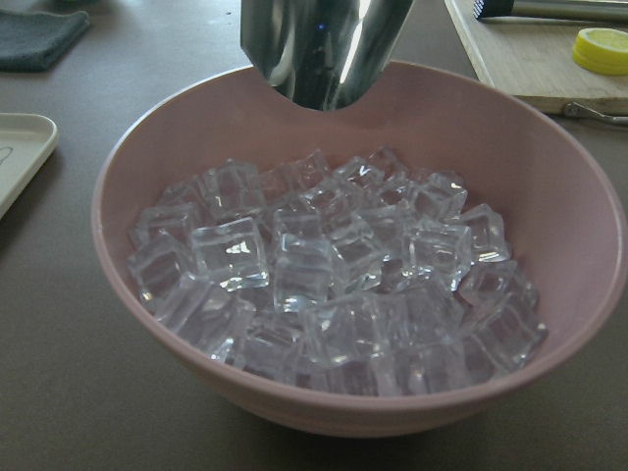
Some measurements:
Does point (503, 302) lie beyond 31 cm of the camera?
No.
If I'm looking through this camera, how far away is point (255, 153), in centimeters?
25.4 cm.
what is distance of point (14, 194) to the camera
Report lengths in centimeters.
30.4 cm.
How do point (527, 217) and point (242, 359) compare, which is closer to the camera?
Point (242, 359).
Work out how far point (242, 207) is from the camera's viewpoint. Report lengths in centimeters.
22.7 cm.
